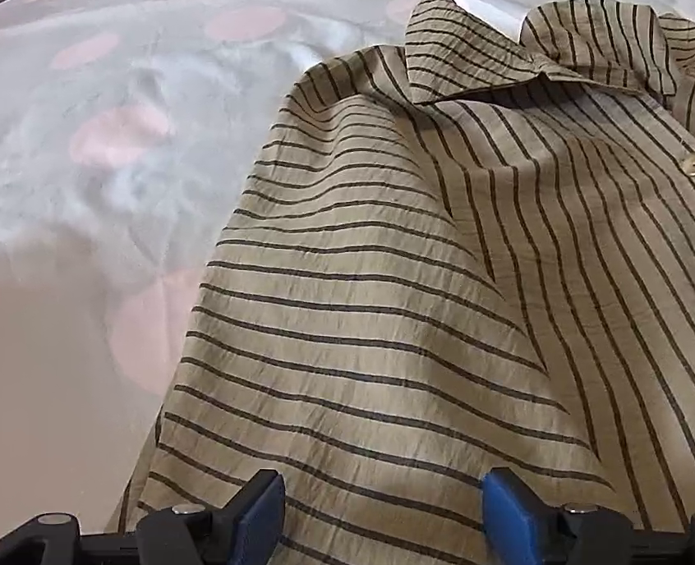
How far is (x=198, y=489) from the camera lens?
18.0 cm

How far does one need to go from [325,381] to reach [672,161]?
218 millimetres

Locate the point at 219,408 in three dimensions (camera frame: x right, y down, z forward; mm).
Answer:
(-43, 42, 200)

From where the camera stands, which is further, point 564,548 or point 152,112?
point 152,112

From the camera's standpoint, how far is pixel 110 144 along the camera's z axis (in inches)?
14.00

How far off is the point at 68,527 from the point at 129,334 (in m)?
0.164

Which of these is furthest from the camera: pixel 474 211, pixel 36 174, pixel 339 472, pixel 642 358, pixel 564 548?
pixel 36 174

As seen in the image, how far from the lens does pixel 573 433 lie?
0.174 metres

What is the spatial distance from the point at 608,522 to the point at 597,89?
0.290 meters

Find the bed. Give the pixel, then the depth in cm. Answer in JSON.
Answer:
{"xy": [72, 134], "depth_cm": 37.4}

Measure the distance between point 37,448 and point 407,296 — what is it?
0.503 ft

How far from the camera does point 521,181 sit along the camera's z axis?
26.5 cm

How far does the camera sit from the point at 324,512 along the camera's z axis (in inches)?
6.72

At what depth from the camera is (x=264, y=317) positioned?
22.1cm

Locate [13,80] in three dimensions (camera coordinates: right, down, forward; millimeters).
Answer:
(-305, -190, 476)

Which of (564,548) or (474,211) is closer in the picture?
(564,548)

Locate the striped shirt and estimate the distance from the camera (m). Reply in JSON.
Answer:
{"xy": [549, 298], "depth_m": 0.225}

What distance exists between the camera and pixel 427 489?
0.541 feet

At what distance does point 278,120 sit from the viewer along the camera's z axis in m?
0.303
